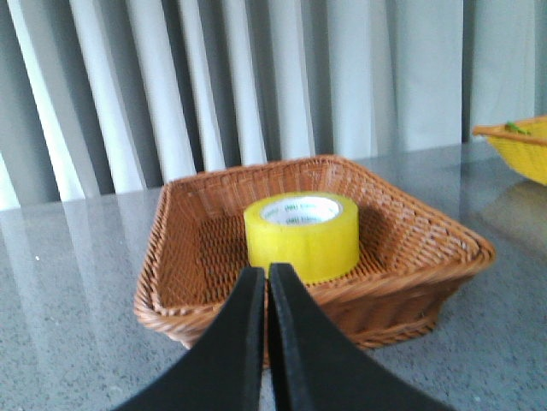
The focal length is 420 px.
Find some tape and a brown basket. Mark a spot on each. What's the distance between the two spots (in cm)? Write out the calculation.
Tape: pixel (306, 229), depth ≈ 36.3 cm
Brown basket: pixel (419, 254), depth ≈ 34.8 cm
Offset in the image plane ≈ 9.4 cm
Depth offset = 36.3 − 34.8 = 1.5 cm
Straight-line distance = √(offset in the image plane² + depth offset²) = √(9.4² + 1.5²) = 9.5 cm
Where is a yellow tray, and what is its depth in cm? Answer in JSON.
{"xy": [523, 151], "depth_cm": 55.0}
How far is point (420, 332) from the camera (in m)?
0.304
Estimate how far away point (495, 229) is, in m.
0.460
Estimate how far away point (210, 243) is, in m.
0.472
